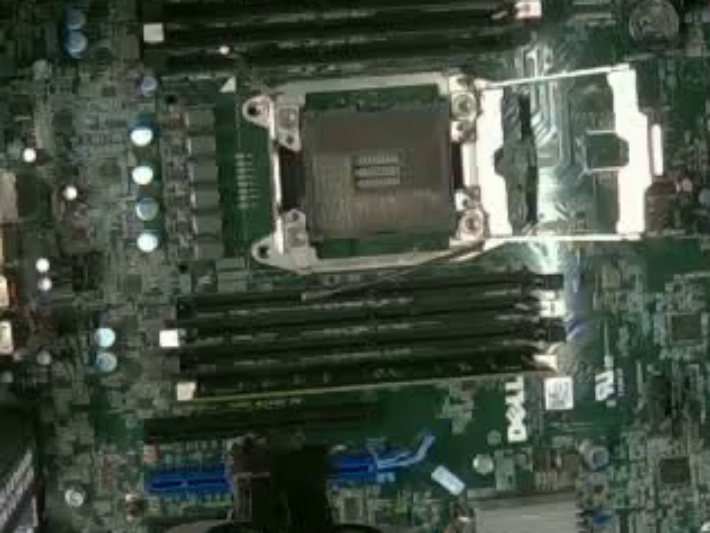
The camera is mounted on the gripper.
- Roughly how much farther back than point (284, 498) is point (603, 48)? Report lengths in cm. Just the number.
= 22.4
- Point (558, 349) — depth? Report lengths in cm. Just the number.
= 37.1
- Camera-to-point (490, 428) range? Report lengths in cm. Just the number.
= 37.0
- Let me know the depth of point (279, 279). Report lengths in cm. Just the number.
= 35.1
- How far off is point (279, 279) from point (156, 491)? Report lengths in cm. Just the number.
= 9.7
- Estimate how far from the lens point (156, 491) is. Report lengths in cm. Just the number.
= 34.9
